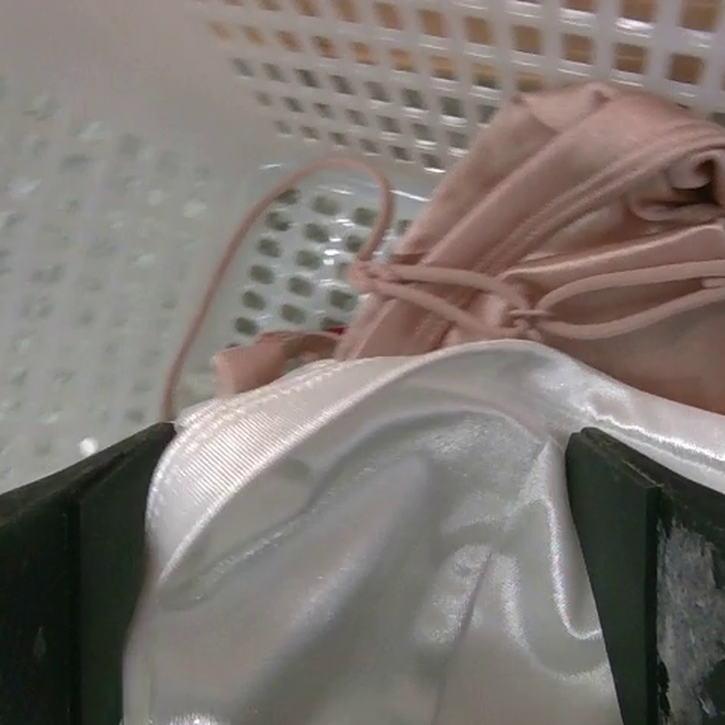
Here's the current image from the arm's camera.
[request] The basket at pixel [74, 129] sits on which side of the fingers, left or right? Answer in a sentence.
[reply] With respect to the fingers, the basket at pixel [74, 129] is located on the left.
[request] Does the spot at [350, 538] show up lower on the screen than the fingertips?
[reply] Yes.
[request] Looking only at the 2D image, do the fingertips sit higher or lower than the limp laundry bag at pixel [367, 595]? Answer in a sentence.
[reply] The fingertips are higher in the 2D image.
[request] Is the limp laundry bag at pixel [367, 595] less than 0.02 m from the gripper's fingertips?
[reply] no
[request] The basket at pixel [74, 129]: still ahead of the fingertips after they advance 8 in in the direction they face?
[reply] no
